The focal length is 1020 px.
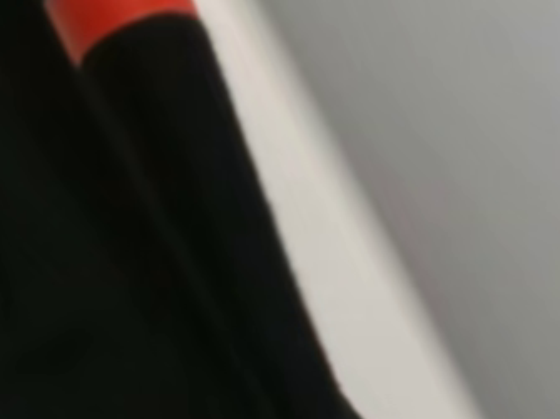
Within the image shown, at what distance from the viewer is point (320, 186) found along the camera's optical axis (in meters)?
0.428

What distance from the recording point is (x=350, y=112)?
561mm

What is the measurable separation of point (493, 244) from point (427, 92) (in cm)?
8.9

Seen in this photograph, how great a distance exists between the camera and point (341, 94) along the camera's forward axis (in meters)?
0.558

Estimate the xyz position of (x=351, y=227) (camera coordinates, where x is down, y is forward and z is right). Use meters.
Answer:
(0.008, 0.433, 0.031)

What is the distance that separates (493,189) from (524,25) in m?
0.090

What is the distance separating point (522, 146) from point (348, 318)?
14.3 centimetres

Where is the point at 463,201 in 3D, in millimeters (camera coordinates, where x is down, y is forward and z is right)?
(-5, 538, 98)

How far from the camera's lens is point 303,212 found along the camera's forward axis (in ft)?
1.371

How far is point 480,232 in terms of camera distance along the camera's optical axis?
0.540 m

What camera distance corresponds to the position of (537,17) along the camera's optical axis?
0.464 meters

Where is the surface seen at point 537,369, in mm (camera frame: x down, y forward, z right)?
(89, 553, 142)

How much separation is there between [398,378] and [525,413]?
0.181 metres

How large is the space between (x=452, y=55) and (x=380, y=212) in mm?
116

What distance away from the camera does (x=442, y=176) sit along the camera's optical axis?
54.0 cm

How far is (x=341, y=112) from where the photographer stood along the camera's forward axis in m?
0.565

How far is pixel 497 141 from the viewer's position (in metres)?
0.508

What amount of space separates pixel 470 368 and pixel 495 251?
89mm
